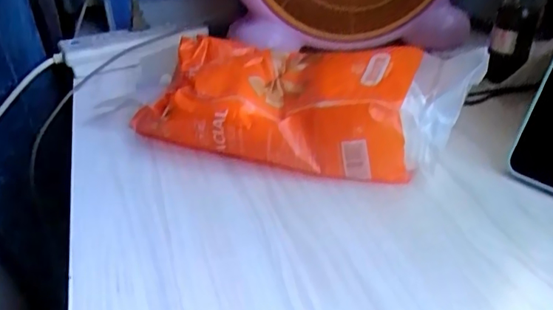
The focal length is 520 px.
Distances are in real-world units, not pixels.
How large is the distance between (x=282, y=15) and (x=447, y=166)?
35.0cm

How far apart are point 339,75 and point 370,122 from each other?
0.056 metres

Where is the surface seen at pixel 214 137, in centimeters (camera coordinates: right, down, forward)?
(-5.5, -1.5, 45.6)

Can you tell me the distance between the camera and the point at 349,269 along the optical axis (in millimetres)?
334

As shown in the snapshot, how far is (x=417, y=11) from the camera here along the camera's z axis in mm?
668

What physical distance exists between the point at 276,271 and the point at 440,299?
10.6 centimetres

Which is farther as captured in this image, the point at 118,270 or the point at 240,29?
the point at 240,29

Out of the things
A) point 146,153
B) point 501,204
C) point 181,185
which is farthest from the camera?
point 146,153

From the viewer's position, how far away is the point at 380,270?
0.333 meters

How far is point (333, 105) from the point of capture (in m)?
0.424

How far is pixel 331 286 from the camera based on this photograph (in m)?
0.328

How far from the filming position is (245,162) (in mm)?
472

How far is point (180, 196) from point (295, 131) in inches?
4.35

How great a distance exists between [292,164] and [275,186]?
2.7 centimetres

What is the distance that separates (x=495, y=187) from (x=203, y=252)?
241 mm

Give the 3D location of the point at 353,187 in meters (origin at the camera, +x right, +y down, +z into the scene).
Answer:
(0.062, 0.027, 0.420)

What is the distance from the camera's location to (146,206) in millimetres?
423

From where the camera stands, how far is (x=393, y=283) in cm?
32.5

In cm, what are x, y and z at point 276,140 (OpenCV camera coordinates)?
(0.0, -1.2, 43.8)

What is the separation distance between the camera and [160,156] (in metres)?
0.500

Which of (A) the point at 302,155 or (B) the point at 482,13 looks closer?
(A) the point at 302,155

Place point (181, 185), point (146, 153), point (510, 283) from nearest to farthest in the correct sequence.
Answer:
point (510, 283) < point (181, 185) < point (146, 153)
